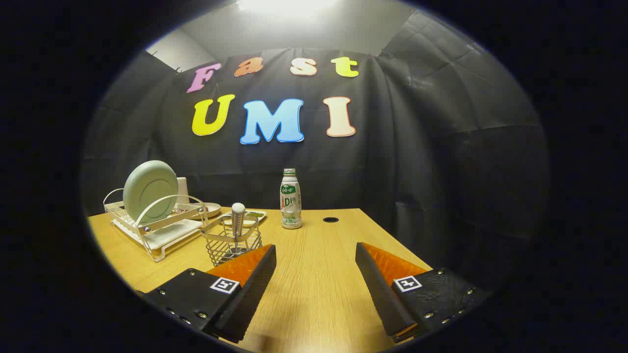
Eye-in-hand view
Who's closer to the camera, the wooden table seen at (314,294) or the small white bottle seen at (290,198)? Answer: It looks like the wooden table is nearer.
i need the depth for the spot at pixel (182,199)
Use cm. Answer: Close to 55.5 centimeters.
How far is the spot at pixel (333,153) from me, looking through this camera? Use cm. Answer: I'd say 85.4 centimeters.
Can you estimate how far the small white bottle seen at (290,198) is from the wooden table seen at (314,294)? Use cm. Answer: Estimated: 31.6 centimeters.
